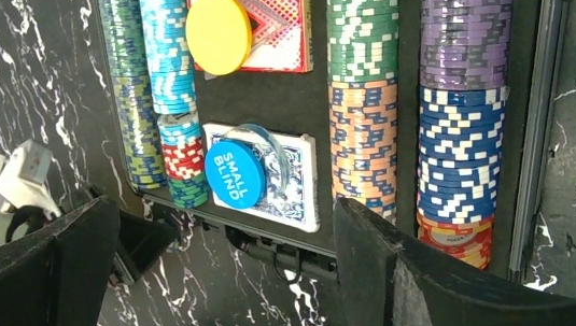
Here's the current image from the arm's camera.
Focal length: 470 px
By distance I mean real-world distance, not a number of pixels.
how far away is the spot at column 521, row 201 from the spot at column 8, row 41
0.621 m

Farther one, the spot at column 8, row 41 or the spot at column 27, row 314?
the spot at column 8, row 41

how far is the spot at column 362, row 75 from the spot at column 340, row 153 in real life
0.047 m

How far does the spot at column 362, row 75 lie from the point of view of this shot?
0.247 m

